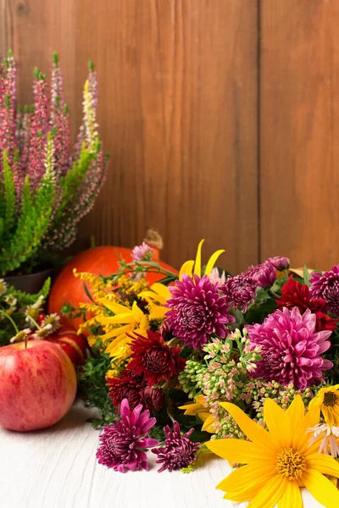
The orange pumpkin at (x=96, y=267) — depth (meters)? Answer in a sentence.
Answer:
Along the camera's viewing axis, the orange pumpkin at (x=96, y=267) is 1.051 metres out.
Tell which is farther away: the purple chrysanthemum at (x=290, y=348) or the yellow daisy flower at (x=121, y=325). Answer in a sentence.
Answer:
Checking the purple chrysanthemum at (x=290, y=348) against the yellow daisy flower at (x=121, y=325), the farther from the camera turns out to be the yellow daisy flower.
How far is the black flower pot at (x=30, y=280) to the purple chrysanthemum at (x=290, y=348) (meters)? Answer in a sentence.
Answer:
The real-world distance between the black flower pot at (x=30, y=280) and the purple chrysanthemum at (x=290, y=348) is approximately 0.431 metres.
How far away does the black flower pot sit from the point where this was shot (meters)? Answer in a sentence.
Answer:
Relative to the camera, the black flower pot sits at a depth of 1.041 metres.
